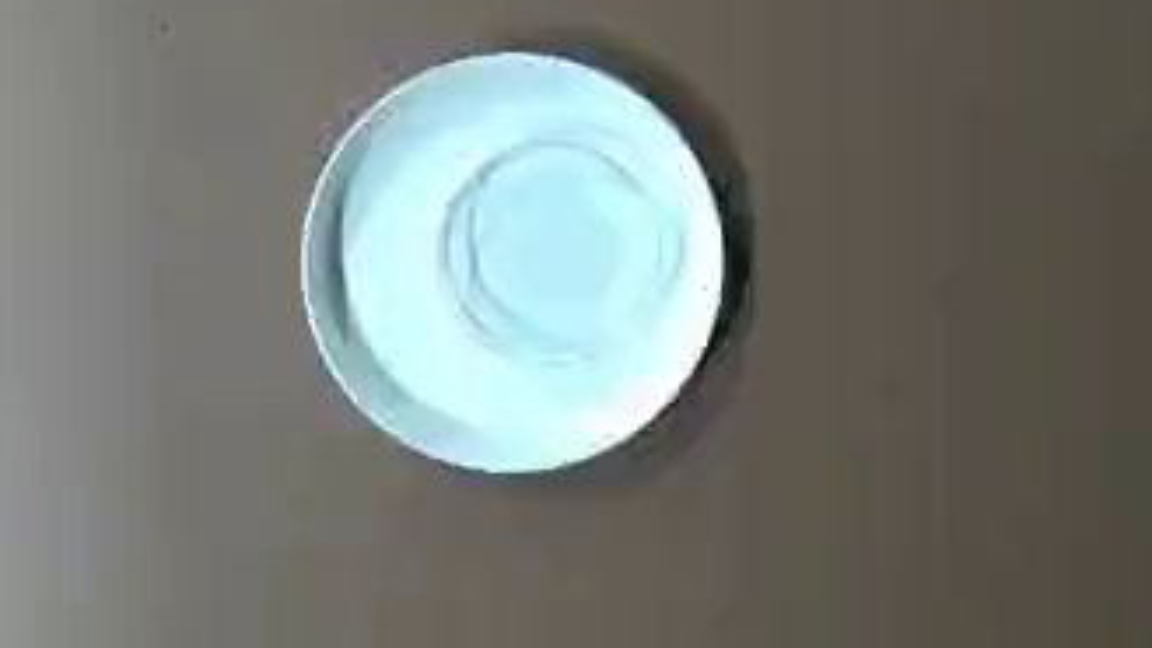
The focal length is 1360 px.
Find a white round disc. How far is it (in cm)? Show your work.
Location: (509, 225)
Endpoints: (302, 262), (723, 262)
Size in the image = 723 − 302 = 421 px
Real size ≈ 18.5 cm
Depth = focal length × real size ÷ size in the image = 1360 × 18.5 ÷ 421 = 59.8 cm
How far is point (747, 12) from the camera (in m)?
0.597
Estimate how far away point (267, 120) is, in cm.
60.5
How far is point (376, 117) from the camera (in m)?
0.591
